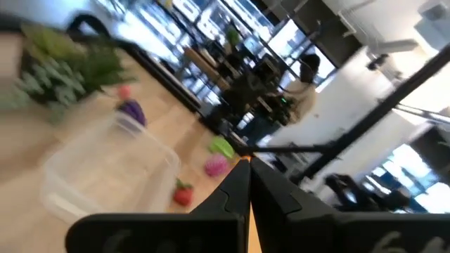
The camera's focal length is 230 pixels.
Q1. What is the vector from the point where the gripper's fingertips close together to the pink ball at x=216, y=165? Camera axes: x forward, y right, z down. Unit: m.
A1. (0.394, -0.035, 0.062)

